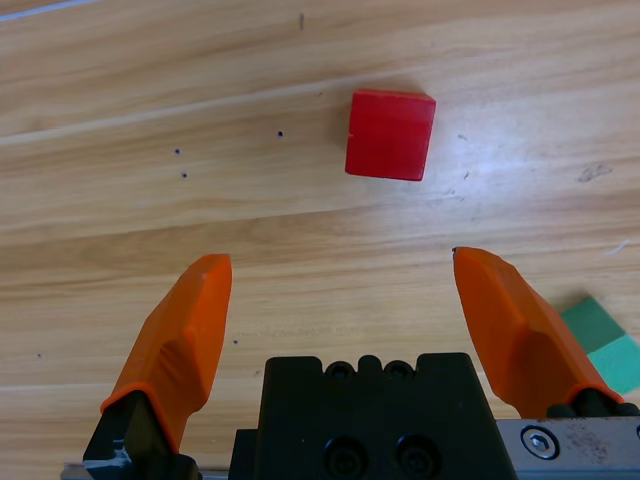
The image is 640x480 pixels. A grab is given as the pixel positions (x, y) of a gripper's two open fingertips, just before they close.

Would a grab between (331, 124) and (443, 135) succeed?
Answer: Yes

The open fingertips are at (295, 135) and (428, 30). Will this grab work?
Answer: No

